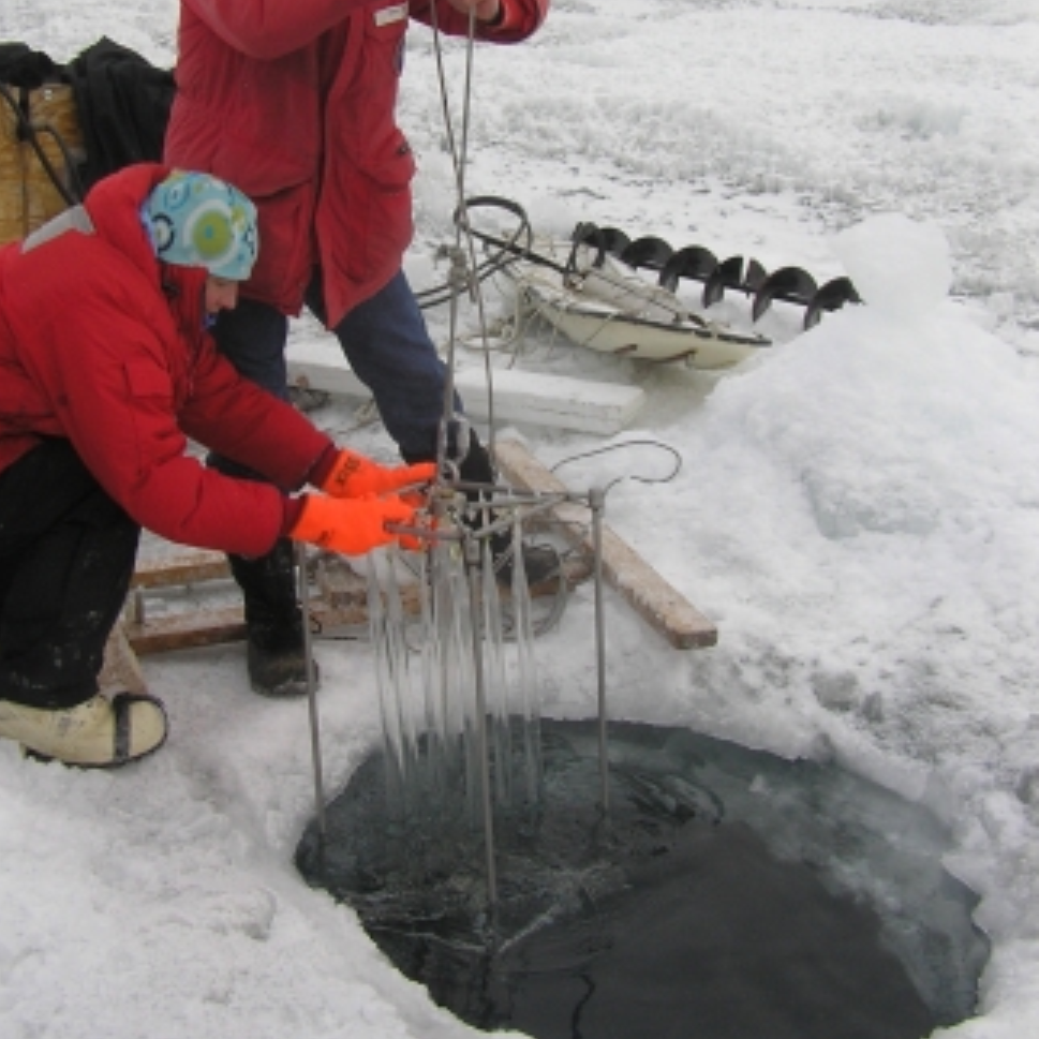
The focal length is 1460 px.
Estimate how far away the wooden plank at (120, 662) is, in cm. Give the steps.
Edge pixels: (118, 621), (143, 693)
Physical size: about 15.2 cm
Size in the image = sqrt((143 - 118)^2 + (693 - 621)^2) = 76 px
Depth = focal length * physical size / size in the image = 1460 * 15.2 / 76 = 292.0 cm
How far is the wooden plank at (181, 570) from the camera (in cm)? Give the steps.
Edge pixels: (132, 581), (229, 567)
Physical size: about 22.9 cm
Size in the image = sqrt((229 - 132)^2 + (581 - 567)^2) = 98 px
Depth = focal length * physical size / size in the image = 1460 * 22.9 / 98 = 341.2 cm
